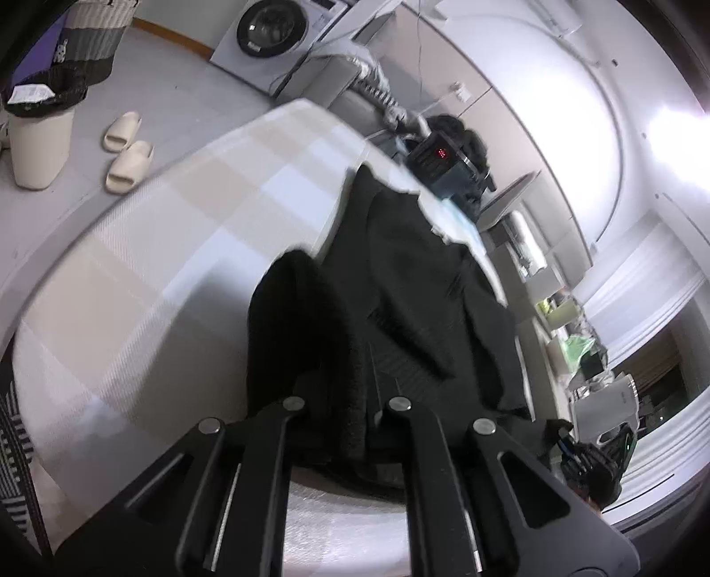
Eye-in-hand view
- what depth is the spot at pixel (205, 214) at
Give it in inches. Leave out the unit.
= 7.0
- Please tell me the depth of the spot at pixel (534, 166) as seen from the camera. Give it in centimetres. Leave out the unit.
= 232.5
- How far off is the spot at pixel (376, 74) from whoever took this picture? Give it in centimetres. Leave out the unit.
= 164.9
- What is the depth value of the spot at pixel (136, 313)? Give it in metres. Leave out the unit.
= 0.111
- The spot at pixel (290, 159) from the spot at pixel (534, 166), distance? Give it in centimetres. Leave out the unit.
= 313.6
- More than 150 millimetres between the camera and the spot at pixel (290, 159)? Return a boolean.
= True
